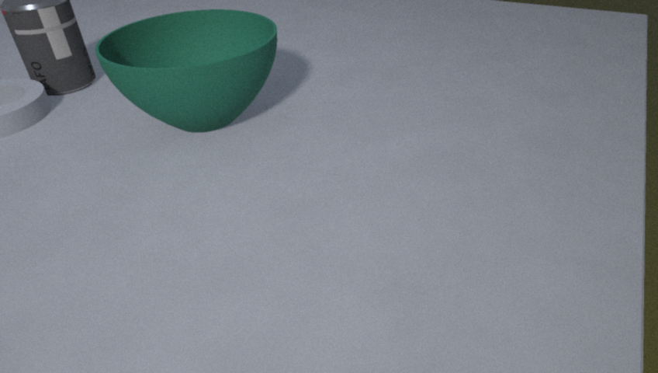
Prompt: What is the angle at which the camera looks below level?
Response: 36°

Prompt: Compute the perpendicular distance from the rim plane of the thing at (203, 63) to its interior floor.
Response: 91 millimeters

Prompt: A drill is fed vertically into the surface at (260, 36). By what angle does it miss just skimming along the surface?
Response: 14°

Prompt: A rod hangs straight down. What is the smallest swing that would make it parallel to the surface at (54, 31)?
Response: 0°

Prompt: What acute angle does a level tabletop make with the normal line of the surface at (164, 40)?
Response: 18°

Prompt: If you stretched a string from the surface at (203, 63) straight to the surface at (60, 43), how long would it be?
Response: 174 millimeters

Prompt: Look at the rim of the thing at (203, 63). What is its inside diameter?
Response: 172 millimeters

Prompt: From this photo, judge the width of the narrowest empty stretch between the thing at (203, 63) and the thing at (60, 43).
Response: 107 millimeters

